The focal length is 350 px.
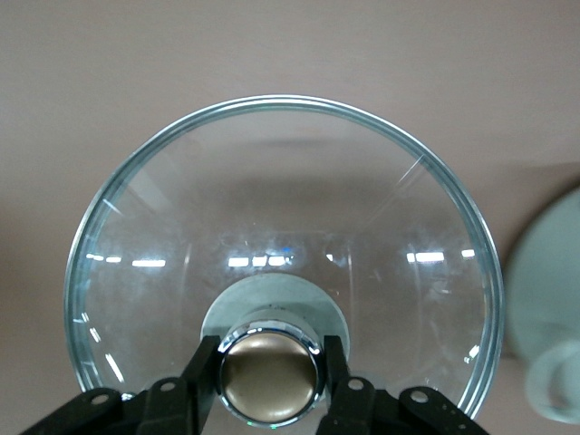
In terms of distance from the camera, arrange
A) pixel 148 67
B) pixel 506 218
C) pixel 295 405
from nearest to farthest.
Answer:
pixel 295 405 < pixel 148 67 < pixel 506 218

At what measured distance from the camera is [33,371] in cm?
41.0

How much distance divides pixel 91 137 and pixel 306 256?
24.9 centimetres

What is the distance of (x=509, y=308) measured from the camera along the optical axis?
0.34 meters

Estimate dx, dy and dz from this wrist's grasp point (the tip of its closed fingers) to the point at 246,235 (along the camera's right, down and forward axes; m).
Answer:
(-0.020, -0.053, 0.061)

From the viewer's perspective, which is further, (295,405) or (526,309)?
(526,309)

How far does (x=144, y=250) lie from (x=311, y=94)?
211mm

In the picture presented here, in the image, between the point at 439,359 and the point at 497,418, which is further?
the point at 497,418

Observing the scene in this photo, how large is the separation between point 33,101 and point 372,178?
330mm

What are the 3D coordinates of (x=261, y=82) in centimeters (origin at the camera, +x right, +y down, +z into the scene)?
(-2.9, -13.0, 32.7)

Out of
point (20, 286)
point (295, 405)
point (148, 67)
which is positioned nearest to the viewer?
point (295, 405)

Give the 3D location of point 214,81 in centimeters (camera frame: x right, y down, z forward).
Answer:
(-7.4, -13.2, 32.8)

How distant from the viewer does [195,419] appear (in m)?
0.12

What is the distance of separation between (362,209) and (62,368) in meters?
0.39

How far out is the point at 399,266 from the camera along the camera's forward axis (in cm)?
22.8

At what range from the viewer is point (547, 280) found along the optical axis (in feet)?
0.97

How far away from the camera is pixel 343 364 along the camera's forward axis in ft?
0.43

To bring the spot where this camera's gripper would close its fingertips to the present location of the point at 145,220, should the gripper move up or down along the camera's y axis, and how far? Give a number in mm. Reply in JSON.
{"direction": "up", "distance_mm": 63}

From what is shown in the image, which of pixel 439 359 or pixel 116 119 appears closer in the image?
pixel 439 359

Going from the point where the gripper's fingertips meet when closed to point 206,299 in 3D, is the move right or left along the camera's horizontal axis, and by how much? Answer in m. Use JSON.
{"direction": "left", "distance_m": 0.045}

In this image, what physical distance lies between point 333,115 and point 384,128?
28 mm

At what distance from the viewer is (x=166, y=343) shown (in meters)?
0.22

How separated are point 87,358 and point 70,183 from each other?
22.5 cm

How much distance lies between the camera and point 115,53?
324mm

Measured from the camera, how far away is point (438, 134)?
1.100ft

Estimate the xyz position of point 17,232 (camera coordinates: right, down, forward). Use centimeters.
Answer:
(-29.2, 1.2, 36.9)

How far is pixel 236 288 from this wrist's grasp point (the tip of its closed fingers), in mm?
35
